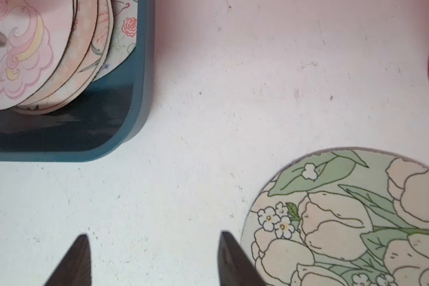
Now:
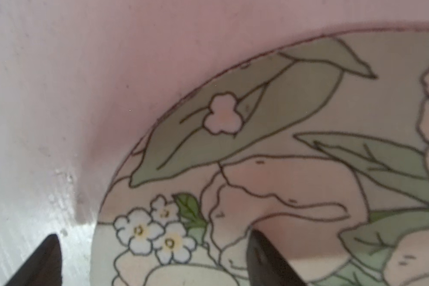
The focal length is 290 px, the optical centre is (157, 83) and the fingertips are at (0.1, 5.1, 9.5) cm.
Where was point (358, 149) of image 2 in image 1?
[365, 195]
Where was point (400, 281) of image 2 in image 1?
[393, 268]
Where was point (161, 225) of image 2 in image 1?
[279, 216]
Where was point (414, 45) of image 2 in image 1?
[381, 158]
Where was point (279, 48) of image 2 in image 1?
[331, 150]
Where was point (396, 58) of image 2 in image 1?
[375, 161]
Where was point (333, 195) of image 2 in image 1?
[356, 215]
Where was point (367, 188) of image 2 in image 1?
[370, 214]
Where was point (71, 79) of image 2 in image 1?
[250, 148]
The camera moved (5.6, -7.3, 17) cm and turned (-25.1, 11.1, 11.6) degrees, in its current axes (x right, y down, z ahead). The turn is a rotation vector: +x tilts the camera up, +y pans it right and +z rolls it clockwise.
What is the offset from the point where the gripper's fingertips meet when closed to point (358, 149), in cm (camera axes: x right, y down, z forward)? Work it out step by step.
In image 1: (365, 195)
Lens distortion: small, but non-square pixels can throw off triangulation
Depth ≈ 8.4 cm
Right of the camera = (x - centre x) × depth / focal length = (358 - 157) × 8.4 / 290 = 5.8 cm
Down from the camera = (y - centre y) × depth / focal length = (149 - 83) × 8.4 / 290 = 1.9 cm
From the fingertips = (right, down, depth) - fingertips = (5.8, 1.9, 8.4) - (0.1, 5.1, 9.5) = (5.7, -3.2, -1.1) cm
Between the fingers? no
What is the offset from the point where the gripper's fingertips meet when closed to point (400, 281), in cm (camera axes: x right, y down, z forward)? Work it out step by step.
In image 1: (393, 268)
Lens distortion: small
With the camera's turn undone = (393, 268) rotated by (25.1, -11.1, -11.6) degrees = (304, 77)
Disparity in y = 77 - 281 = -204 px
Pixels from centre = 77 - 83 = -6 px
Depth = (focal length × move down - pixels from centre × move ahead) / disparity = (290 × (-7.3) - (-6) × 17) / (-204) = (-2117 - (-102)) / (-204) = -2015 / (-204) = 9.9 cm
Right of the camera ≈ 8.4 cm
Down from the camera ≈ 6.3 cm
From the fingertips = (right, down, depth) - fingertips = (8.4, 6.3, 9.9) - (0.1, 5.1, 9.5) = (8.3, 1.2, 0.4) cm
Between the fingers? no
